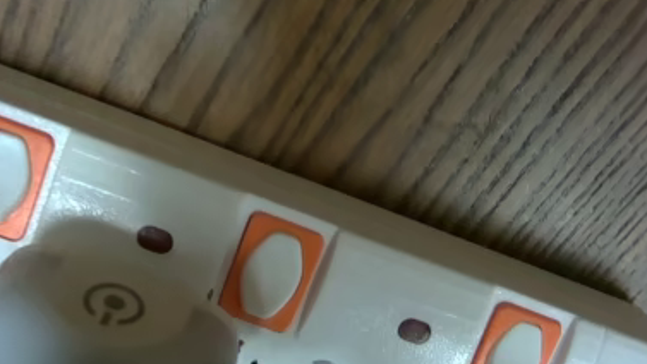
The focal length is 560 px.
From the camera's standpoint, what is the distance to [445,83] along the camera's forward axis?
118 millimetres

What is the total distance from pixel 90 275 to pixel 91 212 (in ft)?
0.06

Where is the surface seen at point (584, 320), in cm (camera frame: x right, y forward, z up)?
(5.5, 12.0, -2.9)

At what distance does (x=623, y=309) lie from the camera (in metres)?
0.13

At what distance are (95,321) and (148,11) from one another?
63 millimetres

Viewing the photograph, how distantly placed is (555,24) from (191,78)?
74mm

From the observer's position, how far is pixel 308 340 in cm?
11.4

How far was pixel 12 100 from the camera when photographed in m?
0.10

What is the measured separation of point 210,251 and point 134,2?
0.171 ft

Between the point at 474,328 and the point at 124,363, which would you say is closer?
the point at 124,363

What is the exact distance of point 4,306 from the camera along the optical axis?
81mm

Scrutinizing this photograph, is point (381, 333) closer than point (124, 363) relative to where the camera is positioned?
No

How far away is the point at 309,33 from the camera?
114mm

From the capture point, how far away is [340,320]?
0.11m

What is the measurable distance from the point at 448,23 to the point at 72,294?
0.09m

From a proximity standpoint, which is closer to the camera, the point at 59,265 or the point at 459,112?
the point at 59,265

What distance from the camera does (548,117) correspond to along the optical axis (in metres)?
0.12

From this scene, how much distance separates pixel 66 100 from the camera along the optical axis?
109 millimetres

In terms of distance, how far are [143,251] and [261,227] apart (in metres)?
0.02

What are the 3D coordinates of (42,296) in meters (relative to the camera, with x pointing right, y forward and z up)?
(-0.043, 0.082, -0.017)

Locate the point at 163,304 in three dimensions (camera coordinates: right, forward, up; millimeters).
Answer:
(-26, 89, -20)
